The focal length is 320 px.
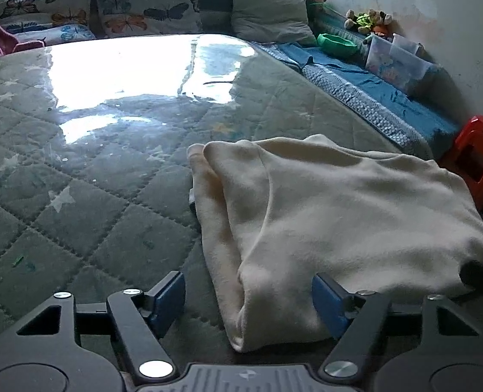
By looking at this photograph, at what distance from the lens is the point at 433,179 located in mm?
282

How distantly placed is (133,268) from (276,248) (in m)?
0.084

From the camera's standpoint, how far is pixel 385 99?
141.9 cm

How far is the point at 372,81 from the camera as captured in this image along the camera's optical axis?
5.175 feet

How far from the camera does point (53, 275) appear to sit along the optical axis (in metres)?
0.159

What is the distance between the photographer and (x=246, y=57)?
49.6 centimetres

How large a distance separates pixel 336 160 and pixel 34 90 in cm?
34.1

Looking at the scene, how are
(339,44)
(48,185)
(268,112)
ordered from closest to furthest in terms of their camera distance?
(48,185), (268,112), (339,44)

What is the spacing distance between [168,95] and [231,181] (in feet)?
0.597

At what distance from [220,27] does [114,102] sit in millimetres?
1782

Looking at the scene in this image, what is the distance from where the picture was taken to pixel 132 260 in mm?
180

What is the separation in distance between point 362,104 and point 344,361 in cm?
147.4

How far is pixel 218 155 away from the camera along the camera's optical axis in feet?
0.738

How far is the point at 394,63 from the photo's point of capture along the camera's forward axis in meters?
1.588

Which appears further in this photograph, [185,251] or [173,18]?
[173,18]

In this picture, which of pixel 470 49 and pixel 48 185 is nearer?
pixel 48 185

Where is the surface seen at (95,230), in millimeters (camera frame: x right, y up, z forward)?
(-94, -22, 189)

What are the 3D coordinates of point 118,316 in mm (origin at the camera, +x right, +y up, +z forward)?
(-36, -35, 83)

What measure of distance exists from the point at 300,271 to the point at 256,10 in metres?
2.023

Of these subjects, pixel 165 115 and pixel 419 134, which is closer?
pixel 165 115

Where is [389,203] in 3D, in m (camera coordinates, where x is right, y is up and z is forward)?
(0.120, -0.006, 0.239)

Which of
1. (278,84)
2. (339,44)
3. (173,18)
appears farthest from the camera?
(339,44)

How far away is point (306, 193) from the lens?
222 mm
